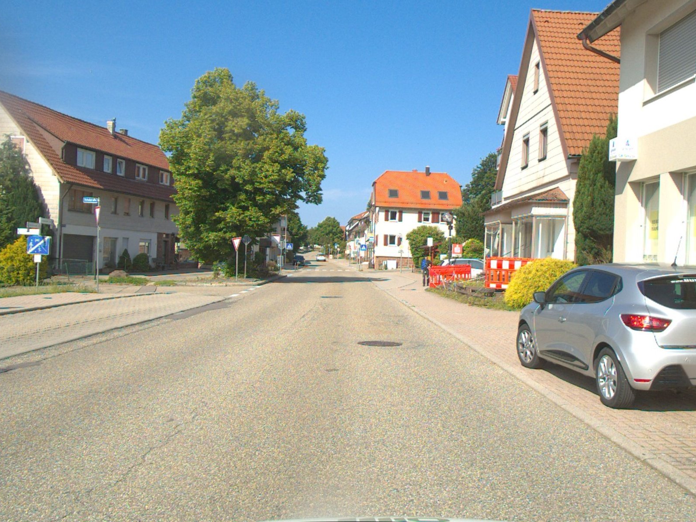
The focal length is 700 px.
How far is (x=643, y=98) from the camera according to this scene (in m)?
15.3

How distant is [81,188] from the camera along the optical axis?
45.8 m

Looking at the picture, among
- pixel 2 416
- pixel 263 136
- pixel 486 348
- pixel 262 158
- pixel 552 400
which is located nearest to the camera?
pixel 2 416

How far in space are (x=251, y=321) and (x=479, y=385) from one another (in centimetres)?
932

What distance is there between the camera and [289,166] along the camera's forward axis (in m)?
44.0

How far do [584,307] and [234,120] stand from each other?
33916 mm

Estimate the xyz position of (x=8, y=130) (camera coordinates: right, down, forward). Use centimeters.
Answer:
(-2123, -778, 4417)

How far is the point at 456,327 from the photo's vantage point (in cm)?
1543

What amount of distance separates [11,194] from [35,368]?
126 feet

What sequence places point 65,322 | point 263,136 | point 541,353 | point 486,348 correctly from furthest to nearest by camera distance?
point 263,136 > point 65,322 > point 486,348 > point 541,353

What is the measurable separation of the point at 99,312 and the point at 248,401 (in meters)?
12.0

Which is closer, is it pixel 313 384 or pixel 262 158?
pixel 313 384

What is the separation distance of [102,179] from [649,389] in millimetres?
46343

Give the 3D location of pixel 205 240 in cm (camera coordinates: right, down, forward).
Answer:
(-847, -115, 4171)

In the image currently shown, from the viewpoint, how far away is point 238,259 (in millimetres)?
43071

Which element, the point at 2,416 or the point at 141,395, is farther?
the point at 141,395

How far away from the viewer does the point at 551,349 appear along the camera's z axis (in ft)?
30.3

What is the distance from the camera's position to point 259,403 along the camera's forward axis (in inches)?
295

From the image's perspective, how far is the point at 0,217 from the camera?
4294cm

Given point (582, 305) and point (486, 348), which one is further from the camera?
point (486, 348)

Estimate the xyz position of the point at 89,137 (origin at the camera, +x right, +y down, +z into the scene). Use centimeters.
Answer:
(-1906, -866, 5195)

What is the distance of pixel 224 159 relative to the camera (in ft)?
132

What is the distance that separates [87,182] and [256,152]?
13091 mm
